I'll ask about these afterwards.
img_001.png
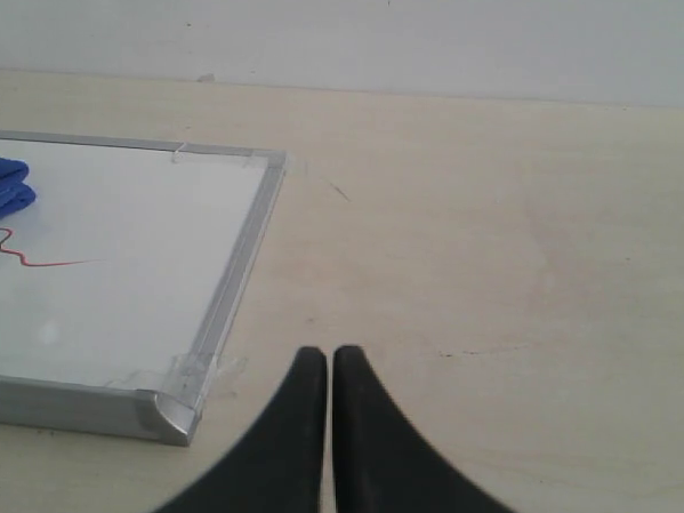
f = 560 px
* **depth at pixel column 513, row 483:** 28 centimeters.
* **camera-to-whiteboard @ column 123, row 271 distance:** 40 centimeters.
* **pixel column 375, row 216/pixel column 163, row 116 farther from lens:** Pixel column 163, row 116.
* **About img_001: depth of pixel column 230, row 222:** 44 centimeters.
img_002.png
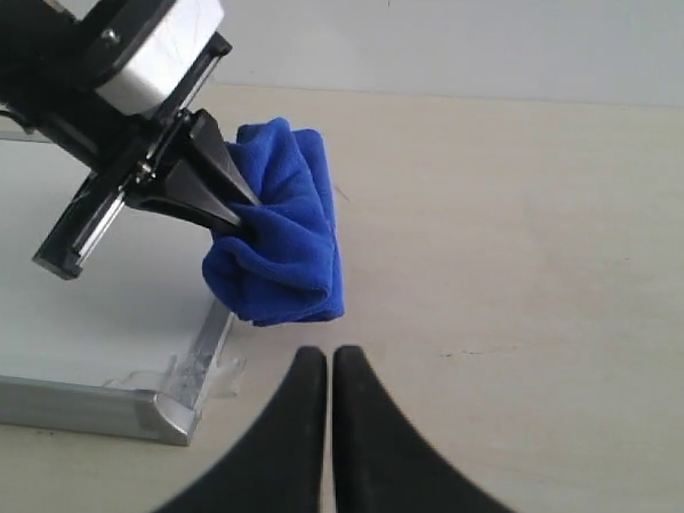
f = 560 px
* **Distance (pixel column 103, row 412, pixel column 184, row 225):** 18 centimeters.
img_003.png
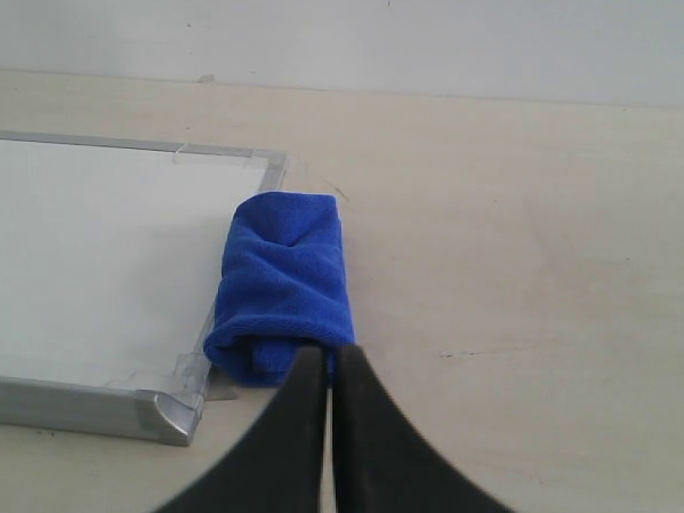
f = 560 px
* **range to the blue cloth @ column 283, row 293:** 31 centimeters.
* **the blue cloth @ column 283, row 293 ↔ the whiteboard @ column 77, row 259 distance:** 19 centimeters.
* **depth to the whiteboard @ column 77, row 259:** 41 centimeters.
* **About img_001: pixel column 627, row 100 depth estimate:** 63 centimeters.
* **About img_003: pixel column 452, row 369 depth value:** 34 centimeters.
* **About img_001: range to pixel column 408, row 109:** 62 centimeters.
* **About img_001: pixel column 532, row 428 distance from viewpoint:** 31 centimeters.
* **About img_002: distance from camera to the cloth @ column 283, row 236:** 29 centimeters.
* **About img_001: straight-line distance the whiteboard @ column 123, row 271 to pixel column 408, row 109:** 36 centimeters.
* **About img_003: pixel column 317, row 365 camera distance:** 11 centimeters.
